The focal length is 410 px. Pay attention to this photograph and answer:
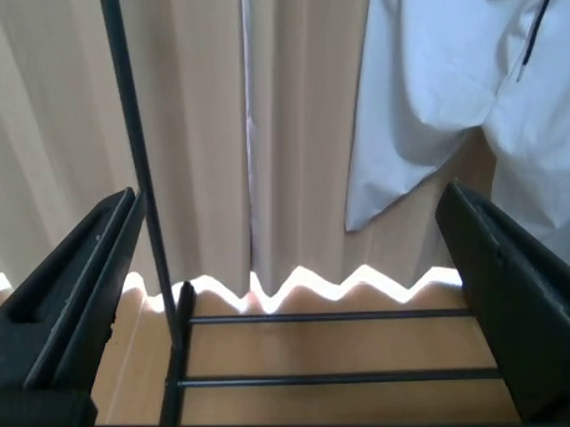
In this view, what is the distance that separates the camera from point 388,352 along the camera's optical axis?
93.4cm

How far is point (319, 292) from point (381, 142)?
1.500 feet

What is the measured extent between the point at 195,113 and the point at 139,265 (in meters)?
0.423

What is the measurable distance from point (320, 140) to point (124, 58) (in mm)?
421

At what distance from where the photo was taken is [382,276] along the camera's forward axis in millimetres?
1056

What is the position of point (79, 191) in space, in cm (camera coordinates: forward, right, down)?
(85.2, -44.1, -4.9)

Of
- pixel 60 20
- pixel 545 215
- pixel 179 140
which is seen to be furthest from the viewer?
pixel 179 140

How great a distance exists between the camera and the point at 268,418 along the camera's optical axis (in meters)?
0.815

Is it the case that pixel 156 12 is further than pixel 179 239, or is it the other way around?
pixel 179 239

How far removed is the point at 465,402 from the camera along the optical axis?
0.853m

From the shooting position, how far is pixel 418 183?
31.45 inches

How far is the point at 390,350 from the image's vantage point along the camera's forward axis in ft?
3.075

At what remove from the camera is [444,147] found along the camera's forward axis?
682 millimetres

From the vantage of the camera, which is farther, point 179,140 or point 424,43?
point 179,140

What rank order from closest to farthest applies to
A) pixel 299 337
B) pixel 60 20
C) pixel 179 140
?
pixel 60 20
pixel 179 140
pixel 299 337

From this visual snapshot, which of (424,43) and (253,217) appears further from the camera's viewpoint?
(253,217)

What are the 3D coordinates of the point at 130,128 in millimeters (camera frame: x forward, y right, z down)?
(572, -221, -123)

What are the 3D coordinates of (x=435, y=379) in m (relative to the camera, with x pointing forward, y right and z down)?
(0.887, 0.321, 0.355)

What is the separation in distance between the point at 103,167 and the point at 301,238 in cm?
48.3

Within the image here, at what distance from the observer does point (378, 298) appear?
104.7 cm

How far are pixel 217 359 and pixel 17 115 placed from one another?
648mm

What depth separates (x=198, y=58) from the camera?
2.339 ft

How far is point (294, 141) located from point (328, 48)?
0.627 feet
